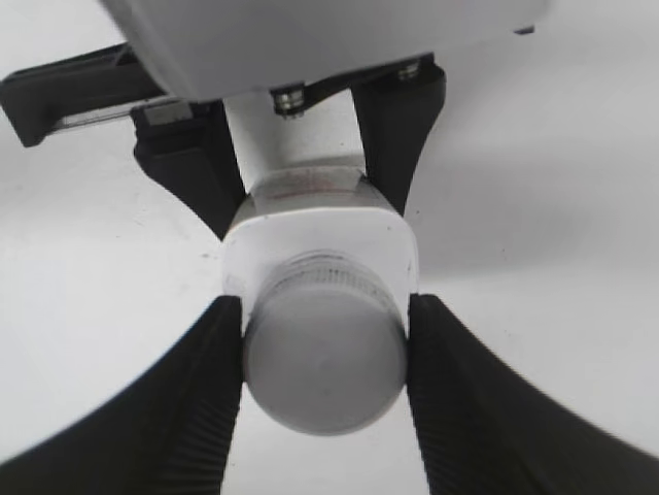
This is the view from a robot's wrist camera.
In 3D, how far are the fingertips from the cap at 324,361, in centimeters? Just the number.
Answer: 1.0
